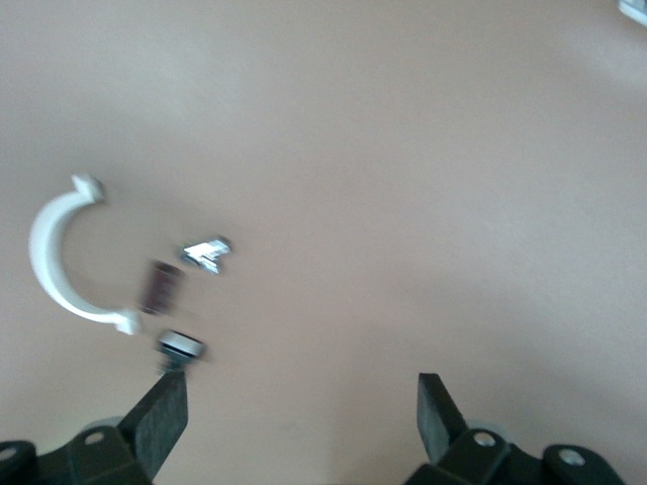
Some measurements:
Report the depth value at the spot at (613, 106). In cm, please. The depth is 45.6 centimetres.
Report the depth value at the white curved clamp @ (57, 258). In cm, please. The depth is 50.0 centimetres.
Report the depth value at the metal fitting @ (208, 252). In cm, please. The depth is 48.2 centimetres.
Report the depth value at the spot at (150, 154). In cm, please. The depth is 47.7 centimetres.
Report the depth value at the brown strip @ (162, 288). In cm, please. The depth is 48.0 centimetres.
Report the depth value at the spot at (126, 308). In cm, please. The depth is 51.1 centimetres.
